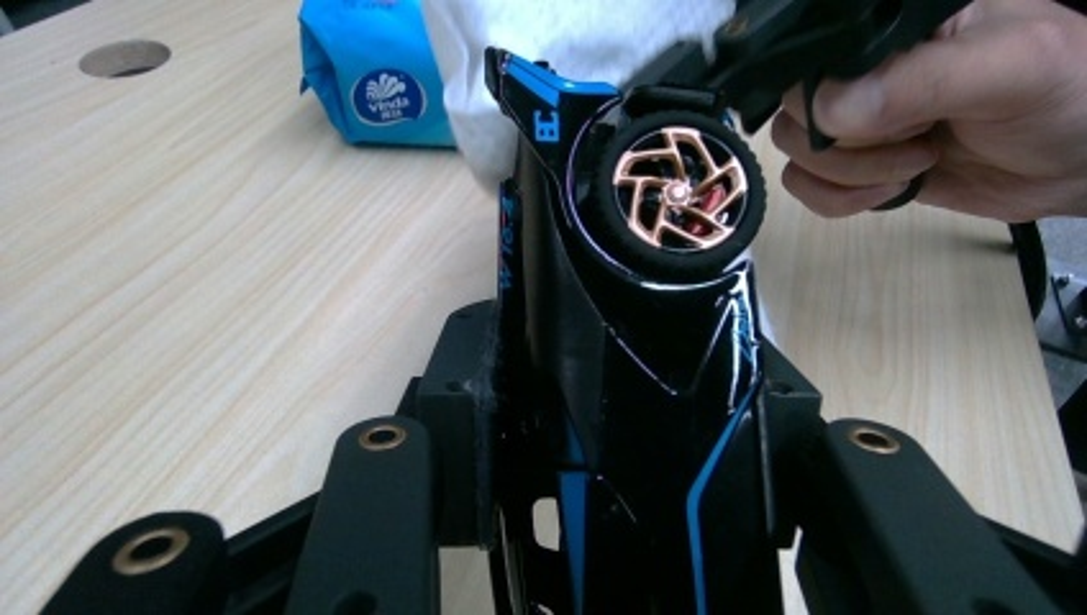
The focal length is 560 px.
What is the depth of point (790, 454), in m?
0.075
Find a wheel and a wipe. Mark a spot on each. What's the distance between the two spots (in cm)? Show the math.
Wheel: at (672, 211), depth ~ 7.2 cm
Wipe: at (373, 75), depth ~ 26.4 cm
Difference in the image plane ~ 13.9 cm
Depth difference = 26.4 - 7.2 = 19.2 cm
Straight-line distance = sqrt(difference in the image plane**2 + depth difference**2) = sqrt(13.9**2 + 19.2**2) = 23.7 cm
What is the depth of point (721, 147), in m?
0.074
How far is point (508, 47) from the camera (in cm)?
11.7
